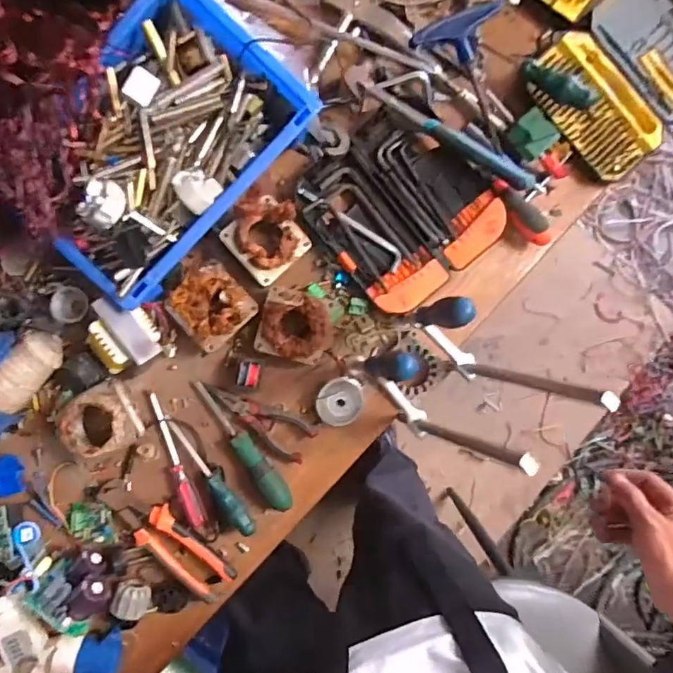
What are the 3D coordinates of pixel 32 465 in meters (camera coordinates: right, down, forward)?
(-0.375, 0.159, 0.621)

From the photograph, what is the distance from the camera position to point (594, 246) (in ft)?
4.90

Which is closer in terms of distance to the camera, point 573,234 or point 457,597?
point 457,597

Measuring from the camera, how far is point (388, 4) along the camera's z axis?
68.4 cm

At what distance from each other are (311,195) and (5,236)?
37.3 centimetres

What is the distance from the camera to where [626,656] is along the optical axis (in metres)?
0.95

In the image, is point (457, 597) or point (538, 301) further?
point (538, 301)

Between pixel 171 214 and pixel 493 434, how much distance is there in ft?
3.53

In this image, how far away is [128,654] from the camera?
2.060ft

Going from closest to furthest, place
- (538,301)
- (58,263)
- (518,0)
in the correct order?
(58,263), (518,0), (538,301)

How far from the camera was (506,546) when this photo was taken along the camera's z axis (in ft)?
4.63

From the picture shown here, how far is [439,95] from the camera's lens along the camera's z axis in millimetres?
701

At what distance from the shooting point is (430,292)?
67.0 cm

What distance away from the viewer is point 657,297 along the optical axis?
1.49 m

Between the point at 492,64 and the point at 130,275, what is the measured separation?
525mm

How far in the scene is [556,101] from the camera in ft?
2.20

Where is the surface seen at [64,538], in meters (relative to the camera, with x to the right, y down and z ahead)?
(-0.334, 0.248, 0.618)

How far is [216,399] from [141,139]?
0.31 m

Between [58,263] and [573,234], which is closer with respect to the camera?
[58,263]

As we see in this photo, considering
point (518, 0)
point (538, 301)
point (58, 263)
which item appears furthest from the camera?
point (538, 301)

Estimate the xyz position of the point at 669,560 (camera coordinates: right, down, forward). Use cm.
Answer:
(27.9, 19.0, 45.3)

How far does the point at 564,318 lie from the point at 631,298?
20.6 centimetres

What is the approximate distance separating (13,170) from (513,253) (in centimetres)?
57.8
